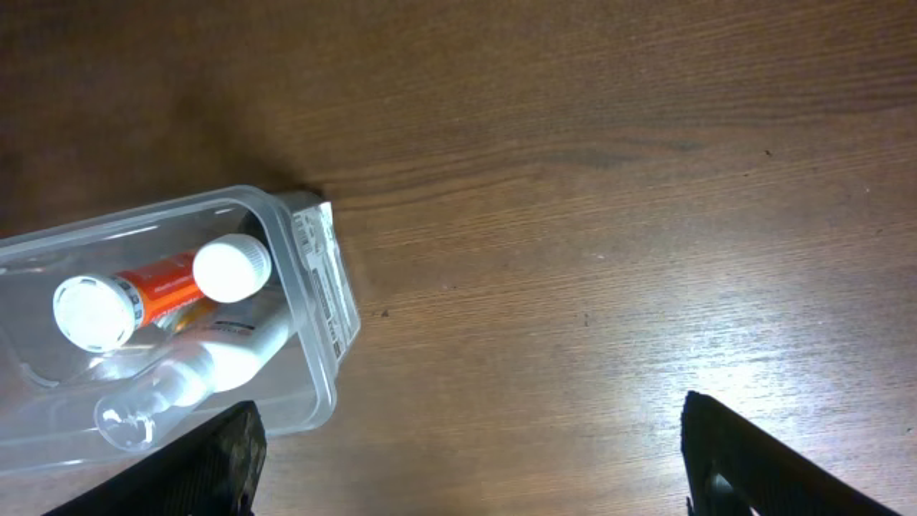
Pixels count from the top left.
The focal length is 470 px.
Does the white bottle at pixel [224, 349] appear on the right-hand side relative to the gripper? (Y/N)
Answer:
N
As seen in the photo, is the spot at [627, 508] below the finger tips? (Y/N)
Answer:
Y.
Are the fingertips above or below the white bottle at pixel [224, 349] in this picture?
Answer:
In the picture, the fingertips are below the white bottle at pixel [224, 349].
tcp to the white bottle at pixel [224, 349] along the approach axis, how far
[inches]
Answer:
Still 5.0in.
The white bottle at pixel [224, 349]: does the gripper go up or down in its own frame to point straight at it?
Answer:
Shift down.
